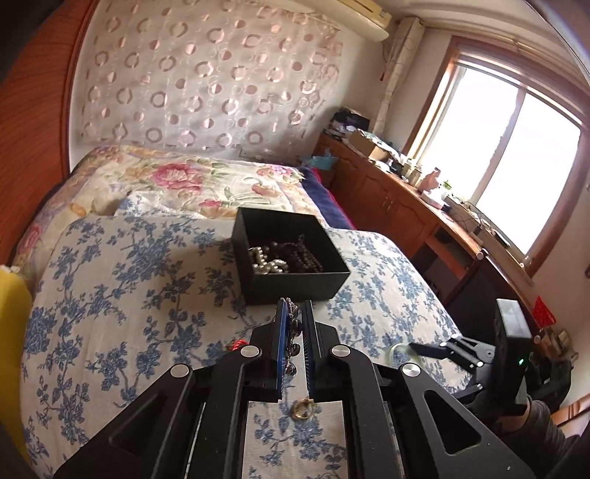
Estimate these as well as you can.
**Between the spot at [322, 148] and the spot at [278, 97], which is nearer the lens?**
The spot at [278, 97]

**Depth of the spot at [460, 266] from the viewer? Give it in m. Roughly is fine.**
Approx. 1.1 m

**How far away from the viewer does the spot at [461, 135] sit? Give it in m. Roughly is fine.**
Approx. 1.4 m

